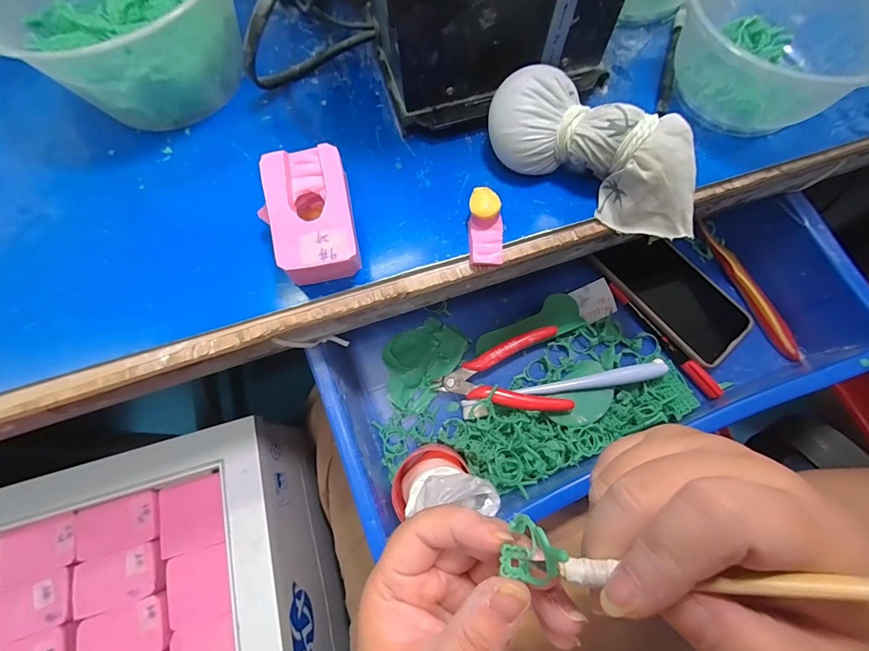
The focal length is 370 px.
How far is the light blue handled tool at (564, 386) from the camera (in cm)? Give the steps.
Edges: (462, 411), (667, 367)
True size across the view ≈ 18.8 cm
Apparent size = √((667 - 462)² + (411 - 367)²) = 210 px
Depth = focal length × true size / apparent size = 370 × 18.8 / 210 = 33.1 cm
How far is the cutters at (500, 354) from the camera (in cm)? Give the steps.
Edges: (439, 388), (574, 407)
True size across the view ≈ 12.5 cm
Apparent size = √((574 - 439)² + (407 - 388)²) = 136 px
Depth = focal length × true size / apparent size = 370 × 12.5 / 136 = 34.0 cm
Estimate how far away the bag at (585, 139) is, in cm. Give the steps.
Edges: (489, 111), (695, 189)
True size across the view ≈ 13.9 cm
Apparent size = √((695 - 489)² + (189 - 111)²) = 220 px
Depth = focal length × true size / apparent size = 370 × 13.9 / 220 = 23.4 cm
